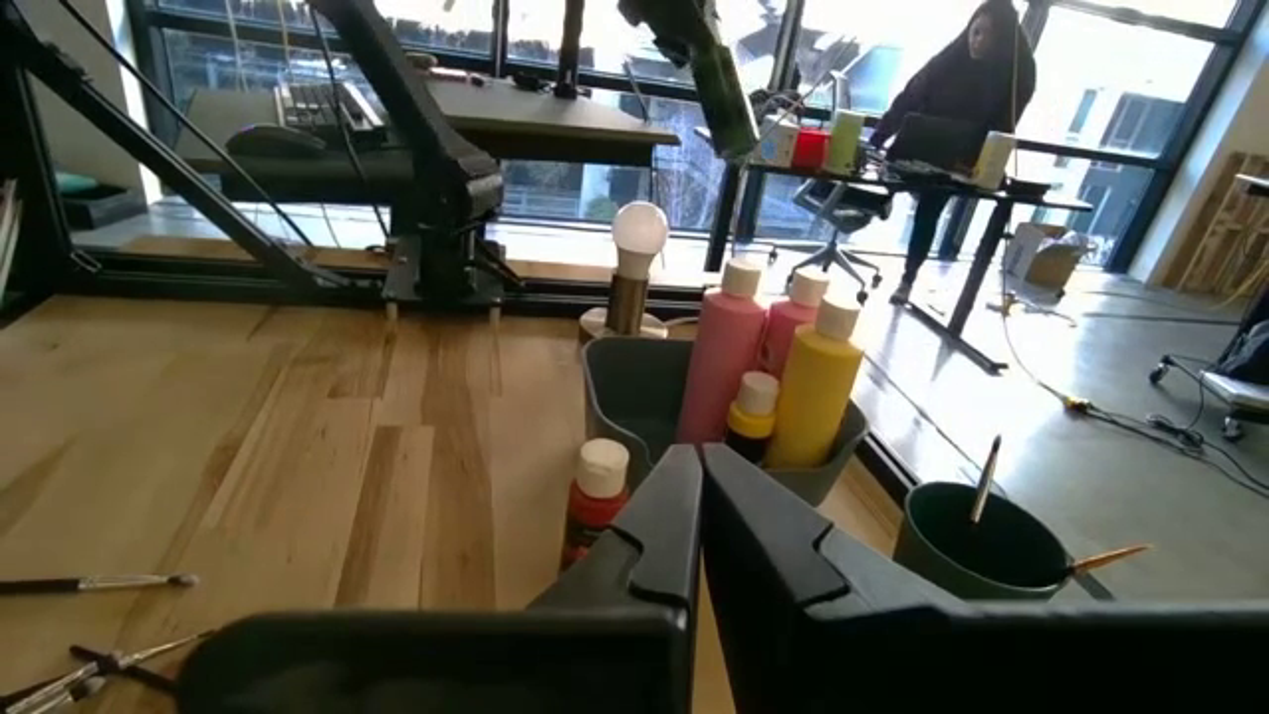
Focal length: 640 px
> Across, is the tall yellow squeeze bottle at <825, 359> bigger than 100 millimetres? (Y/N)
N
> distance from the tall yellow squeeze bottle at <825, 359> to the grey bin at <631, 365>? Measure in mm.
Approx. 173 millimetres
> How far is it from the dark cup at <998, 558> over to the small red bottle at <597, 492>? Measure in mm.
Approx. 227 millimetres
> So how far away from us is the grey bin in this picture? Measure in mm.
Approx. 543 millimetres
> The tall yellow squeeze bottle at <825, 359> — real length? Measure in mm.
Approx. 127 millimetres
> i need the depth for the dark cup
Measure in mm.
Approx. 357 millimetres
